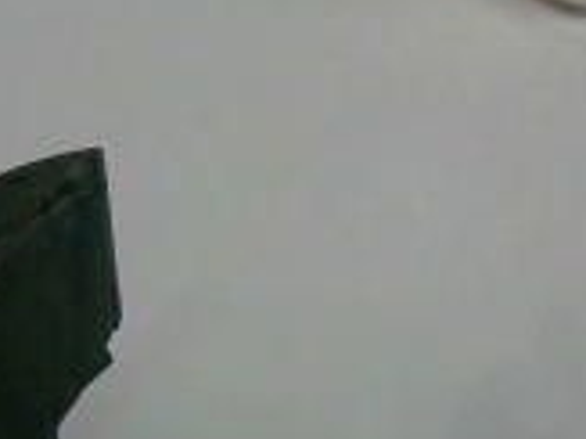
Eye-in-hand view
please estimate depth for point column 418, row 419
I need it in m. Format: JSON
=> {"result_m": 0.182}
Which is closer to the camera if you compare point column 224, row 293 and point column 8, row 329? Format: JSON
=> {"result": "point column 8, row 329"}
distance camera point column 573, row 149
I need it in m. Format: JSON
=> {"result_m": 0.275}
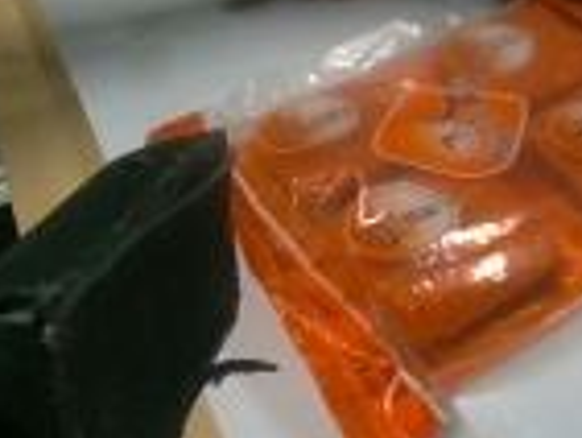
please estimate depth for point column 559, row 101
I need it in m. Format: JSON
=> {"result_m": 0.315}
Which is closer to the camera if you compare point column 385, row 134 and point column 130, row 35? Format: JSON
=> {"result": "point column 385, row 134"}
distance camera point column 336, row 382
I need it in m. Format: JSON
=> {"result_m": 0.263}
